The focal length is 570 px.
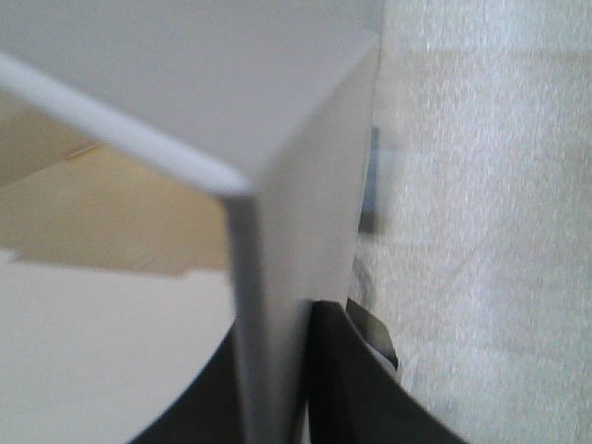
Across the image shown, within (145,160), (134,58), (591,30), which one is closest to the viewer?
(145,160)

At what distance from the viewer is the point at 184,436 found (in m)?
0.071

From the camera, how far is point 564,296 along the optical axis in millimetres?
705

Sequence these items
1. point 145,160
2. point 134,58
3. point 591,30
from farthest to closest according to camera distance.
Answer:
1. point 591,30
2. point 134,58
3. point 145,160

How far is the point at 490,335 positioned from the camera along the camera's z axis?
0.737 meters

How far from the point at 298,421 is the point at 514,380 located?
2.315 ft

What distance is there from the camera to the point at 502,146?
707mm

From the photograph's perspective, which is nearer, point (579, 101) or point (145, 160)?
point (145, 160)

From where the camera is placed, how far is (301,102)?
0.093 m

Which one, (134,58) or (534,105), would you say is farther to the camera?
(534,105)

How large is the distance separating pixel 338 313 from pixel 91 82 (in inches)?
2.29

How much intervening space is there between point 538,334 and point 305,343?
69.8 centimetres

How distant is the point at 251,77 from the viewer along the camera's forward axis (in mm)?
100

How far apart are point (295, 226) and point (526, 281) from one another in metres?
0.695

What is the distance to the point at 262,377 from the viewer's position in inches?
3.50

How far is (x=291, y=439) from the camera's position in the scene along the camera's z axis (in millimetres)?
113

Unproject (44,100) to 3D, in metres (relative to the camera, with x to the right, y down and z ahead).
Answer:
(-0.029, -0.014, 0.065)

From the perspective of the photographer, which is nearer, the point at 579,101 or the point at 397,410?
the point at 397,410

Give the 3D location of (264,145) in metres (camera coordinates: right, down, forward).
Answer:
(-0.004, -0.010, 0.071)

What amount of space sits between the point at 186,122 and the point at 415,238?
702 mm

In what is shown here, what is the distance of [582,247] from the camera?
27.32 inches

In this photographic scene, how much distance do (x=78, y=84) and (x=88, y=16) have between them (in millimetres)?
44

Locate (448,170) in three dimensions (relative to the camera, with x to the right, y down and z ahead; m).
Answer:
(0.193, -0.065, 0.726)
